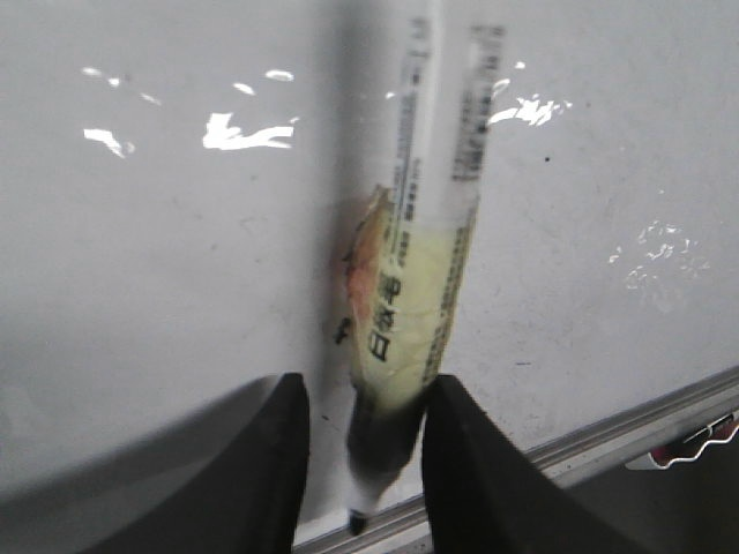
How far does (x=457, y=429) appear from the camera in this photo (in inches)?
3.55

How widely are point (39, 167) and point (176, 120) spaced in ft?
0.08

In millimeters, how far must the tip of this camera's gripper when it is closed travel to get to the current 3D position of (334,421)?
36

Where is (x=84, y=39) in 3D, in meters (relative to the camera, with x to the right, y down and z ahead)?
(-0.047, -0.035, 0.095)

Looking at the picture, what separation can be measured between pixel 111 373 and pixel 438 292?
2.71 inches

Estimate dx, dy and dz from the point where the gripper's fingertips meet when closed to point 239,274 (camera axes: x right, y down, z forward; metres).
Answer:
(-0.028, -0.029, 0.005)

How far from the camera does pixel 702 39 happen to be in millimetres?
170

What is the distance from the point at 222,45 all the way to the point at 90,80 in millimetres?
23

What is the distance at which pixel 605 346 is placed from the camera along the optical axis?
0.20 metres

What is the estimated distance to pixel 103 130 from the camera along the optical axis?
0.10 metres

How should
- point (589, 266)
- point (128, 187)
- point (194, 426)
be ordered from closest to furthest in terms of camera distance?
1. point (128, 187)
2. point (194, 426)
3. point (589, 266)

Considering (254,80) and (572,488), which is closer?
(254,80)

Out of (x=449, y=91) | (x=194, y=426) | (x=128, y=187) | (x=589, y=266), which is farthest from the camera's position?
(x=589, y=266)

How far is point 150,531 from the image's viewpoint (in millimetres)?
63

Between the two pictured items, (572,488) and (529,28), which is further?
(572,488)

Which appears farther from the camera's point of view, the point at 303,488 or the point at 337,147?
the point at 337,147

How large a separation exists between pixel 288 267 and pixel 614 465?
152mm

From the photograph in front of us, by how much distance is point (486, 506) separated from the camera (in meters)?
0.07

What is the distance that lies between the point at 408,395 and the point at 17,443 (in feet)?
0.25

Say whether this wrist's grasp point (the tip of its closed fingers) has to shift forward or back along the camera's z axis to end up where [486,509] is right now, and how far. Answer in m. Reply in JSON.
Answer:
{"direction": "back", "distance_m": 0.046}

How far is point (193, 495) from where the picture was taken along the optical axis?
0.234ft

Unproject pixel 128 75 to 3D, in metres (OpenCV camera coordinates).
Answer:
(-0.042, -0.031, 0.100)

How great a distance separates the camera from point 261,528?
67 millimetres

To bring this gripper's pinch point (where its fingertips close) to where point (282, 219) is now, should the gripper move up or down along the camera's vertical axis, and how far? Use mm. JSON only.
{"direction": "up", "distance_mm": 40}

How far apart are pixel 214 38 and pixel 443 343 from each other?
0.07 meters

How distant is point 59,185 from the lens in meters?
0.10

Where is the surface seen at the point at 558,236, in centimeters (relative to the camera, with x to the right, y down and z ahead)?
(5.6, -0.5, 16.9)
